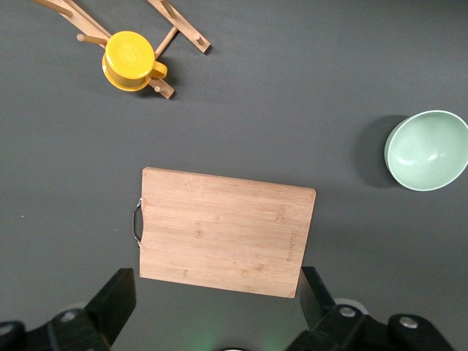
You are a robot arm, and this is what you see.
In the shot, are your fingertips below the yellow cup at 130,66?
Yes.
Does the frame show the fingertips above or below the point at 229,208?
Below.
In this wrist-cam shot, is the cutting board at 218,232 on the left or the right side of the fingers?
Left.
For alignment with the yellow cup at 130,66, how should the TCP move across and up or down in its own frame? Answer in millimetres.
140 millimetres left, 201 millimetres up.
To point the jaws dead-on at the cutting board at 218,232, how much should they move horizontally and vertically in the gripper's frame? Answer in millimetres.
26 millimetres left, 79 millimetres down.
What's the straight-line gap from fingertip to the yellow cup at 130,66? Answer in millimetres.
~353 millimetres.
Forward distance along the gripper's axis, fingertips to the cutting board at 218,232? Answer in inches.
~15.5 inches.
